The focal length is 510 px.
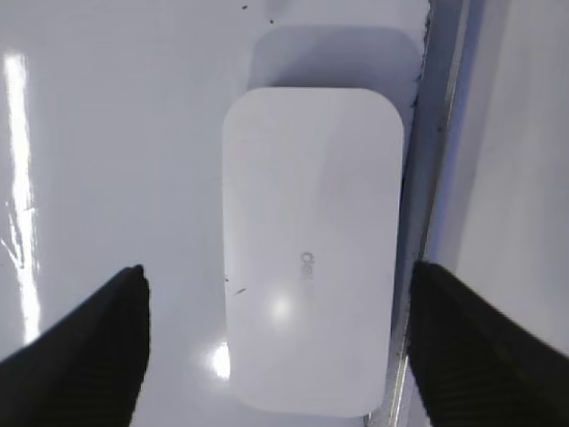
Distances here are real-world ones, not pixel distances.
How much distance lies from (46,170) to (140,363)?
13.3cm

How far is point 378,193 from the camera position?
0.567 ft

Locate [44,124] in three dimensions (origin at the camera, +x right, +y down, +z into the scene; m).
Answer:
(-0.098, -0.036, 0.208)

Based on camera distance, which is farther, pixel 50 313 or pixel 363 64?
pixel 50 313

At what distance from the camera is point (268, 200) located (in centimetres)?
17.9

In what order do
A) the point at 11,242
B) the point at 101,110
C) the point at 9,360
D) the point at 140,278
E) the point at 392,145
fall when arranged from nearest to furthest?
the point at 9,360 < the point at 140,278 < the point at 392,145 < the point at 101,110 < the point at 11,242

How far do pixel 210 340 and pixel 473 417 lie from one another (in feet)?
0.531

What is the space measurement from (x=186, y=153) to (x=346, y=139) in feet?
0.232

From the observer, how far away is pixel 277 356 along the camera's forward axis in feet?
0.660

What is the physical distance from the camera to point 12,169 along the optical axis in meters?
0.217

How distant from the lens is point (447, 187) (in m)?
0.201

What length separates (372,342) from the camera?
193mm

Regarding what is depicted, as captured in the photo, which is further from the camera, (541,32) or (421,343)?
(541,32)

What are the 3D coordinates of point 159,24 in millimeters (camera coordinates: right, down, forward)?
(-47, -71, 187)

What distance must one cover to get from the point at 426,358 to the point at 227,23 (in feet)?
0.441

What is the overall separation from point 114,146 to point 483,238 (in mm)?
155

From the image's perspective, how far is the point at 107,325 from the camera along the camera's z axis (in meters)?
0.094

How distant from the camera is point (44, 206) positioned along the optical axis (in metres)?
0.221

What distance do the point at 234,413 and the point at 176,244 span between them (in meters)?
0.089

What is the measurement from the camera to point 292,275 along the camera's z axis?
7.46 inches

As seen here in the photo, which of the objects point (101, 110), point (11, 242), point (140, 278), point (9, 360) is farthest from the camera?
point (11, 242)

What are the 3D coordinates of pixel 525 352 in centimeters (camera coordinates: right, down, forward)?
(3.8, 2.2, 8.2)
